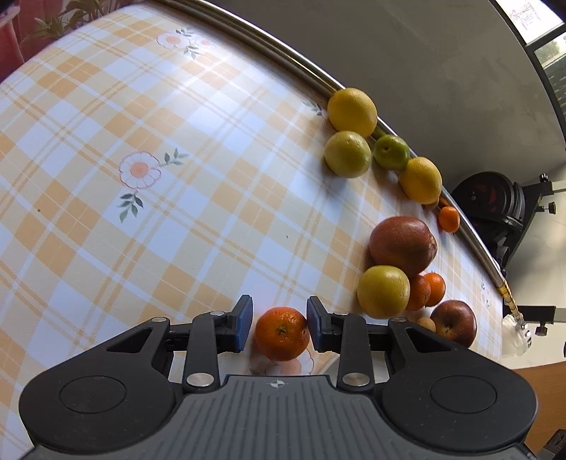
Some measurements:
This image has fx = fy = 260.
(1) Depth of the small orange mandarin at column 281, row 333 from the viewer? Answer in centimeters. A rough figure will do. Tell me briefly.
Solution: The small orange mandarin at column 281, row 333 lies at roughly 15 cm from the camera.
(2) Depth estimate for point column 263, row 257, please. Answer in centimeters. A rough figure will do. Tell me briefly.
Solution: The camera sees point column 263, row 257 at a depth of 19 cm.
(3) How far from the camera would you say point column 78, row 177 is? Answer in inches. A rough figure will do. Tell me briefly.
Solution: Point column 78, row 177 lies at roughly 6 in from the camera.
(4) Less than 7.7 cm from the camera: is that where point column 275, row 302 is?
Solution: no
